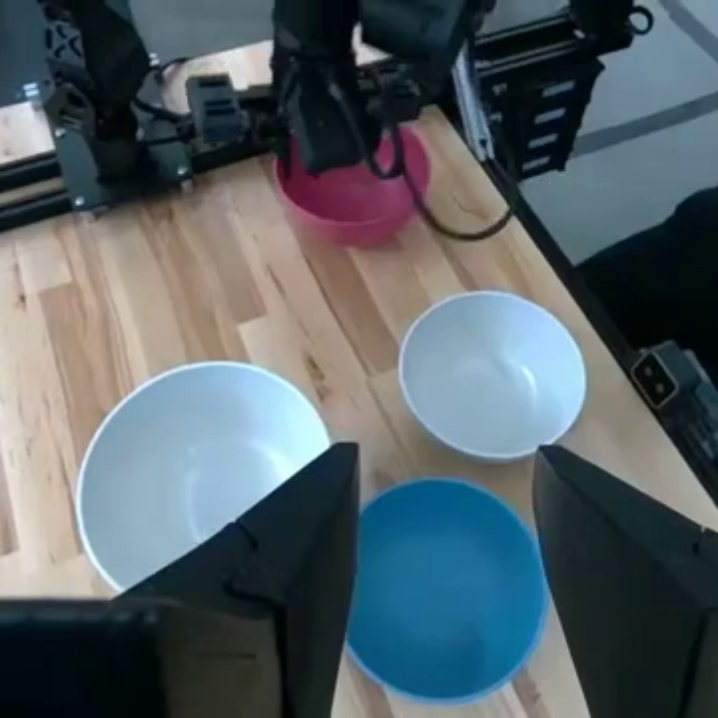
> From the camera's perspective, does the white bowl at (x=216, y=429) sit right or left of the hand?
left
> The location of the white bowl at (x=216, y=429): how do I move the blue bowl at (x=449, y=581) there, using the camera's left/right, up/down and forward/back? Measure in centimeters.
16.0 centimeters to the left; 12.5 centimeters up; 7.4 centimeters back
